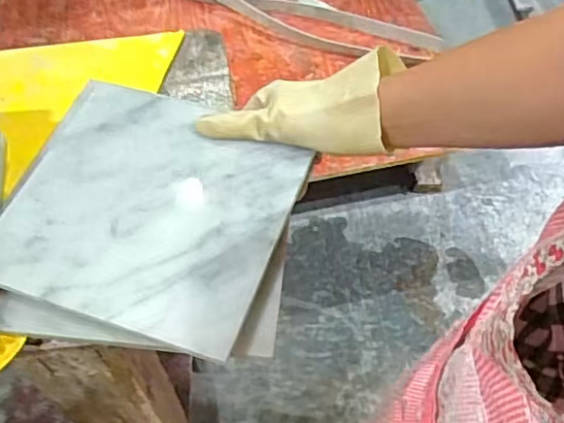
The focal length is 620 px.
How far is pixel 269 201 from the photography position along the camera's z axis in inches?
18.38

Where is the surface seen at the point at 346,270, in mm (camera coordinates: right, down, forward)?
(138, 127, 1348)

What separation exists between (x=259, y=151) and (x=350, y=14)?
1.053m

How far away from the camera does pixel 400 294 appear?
1318 millimetres

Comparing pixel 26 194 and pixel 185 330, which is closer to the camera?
pixel 185 330

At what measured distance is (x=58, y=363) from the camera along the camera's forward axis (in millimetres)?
480

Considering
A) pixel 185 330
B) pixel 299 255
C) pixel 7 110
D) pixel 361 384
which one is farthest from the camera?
pixel 299 255

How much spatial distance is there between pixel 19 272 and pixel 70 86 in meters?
0.222

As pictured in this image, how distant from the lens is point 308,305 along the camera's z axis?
130.0 cm

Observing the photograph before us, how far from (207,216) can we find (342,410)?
833mm

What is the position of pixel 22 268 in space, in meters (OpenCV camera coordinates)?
(-0.181, 0.040, 0.434)

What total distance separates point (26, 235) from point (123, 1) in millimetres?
1195

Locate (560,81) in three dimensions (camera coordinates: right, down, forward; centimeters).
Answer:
(15.0, -7.0, 33.8)

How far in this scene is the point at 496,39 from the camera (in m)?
0.364

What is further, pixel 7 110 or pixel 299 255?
pixel 299 255

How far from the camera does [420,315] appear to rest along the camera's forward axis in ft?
4.232

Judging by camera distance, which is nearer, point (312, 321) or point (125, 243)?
point (125, 243)

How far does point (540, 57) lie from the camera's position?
338mm

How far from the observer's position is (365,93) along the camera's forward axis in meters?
0.446

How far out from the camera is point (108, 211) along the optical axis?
462mm

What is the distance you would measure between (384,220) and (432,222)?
10.9 cm

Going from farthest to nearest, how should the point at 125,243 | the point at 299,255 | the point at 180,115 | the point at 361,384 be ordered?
the point at 299,255
the point at 361,384
the point at 180,115
the point at 125,243

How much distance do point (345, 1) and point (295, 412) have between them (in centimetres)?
95.2
